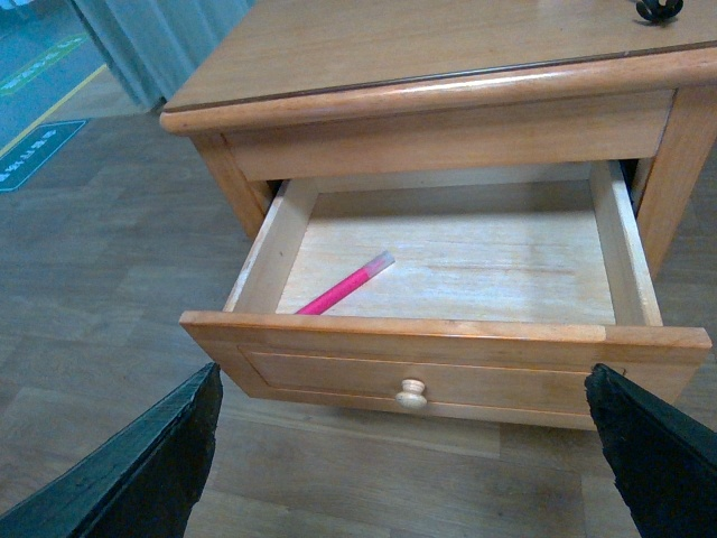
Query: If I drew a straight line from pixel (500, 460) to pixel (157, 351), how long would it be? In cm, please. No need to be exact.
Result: ~67 centimeters
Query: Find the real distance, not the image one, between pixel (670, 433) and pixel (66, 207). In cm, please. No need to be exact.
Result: ~159 centimeters
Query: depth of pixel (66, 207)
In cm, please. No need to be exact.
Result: ~134 centimeters
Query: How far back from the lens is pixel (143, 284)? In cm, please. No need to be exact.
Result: ~103 centimeters
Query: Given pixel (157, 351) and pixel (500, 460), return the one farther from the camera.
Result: pixel (157, 351)
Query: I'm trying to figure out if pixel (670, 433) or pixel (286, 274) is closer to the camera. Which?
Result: pixel (670, 433)
